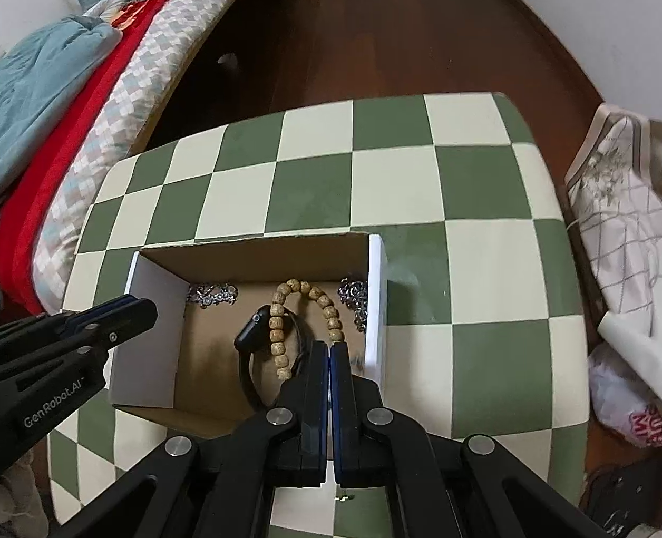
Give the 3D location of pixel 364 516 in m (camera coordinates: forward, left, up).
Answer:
(0.178, -0.024, -0.172)

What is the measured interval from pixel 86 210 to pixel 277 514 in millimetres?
508

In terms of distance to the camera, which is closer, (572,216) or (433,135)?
(433,135)

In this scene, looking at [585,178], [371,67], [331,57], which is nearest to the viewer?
[585,178]

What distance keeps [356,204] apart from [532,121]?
2.844ft

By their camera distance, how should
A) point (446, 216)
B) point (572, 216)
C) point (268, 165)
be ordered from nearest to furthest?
point (446, 216), point (268, 165), point (572, 216)

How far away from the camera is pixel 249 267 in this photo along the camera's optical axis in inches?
9.08

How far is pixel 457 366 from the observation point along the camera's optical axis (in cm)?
20.3

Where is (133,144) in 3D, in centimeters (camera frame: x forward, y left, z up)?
(49.8, 37.1, 23.5)

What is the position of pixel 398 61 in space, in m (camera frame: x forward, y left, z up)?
(0.976, -0.242, 0.739)

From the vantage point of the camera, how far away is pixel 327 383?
0.330 ft

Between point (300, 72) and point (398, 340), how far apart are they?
3.848ft

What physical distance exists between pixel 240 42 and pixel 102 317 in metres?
1.693

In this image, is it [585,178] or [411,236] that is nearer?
[411,236]

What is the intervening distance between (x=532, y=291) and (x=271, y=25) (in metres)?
1.764

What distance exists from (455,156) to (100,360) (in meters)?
0.294

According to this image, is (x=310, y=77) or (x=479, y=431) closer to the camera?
(x=479, y=431)

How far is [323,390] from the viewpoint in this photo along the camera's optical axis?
0.311ft

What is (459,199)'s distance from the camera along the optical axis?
24.6cm

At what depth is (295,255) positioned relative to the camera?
8.16 inches

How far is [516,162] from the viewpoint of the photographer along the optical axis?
0.245 m

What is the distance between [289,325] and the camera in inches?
9.39

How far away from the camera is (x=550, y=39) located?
2.672 feet
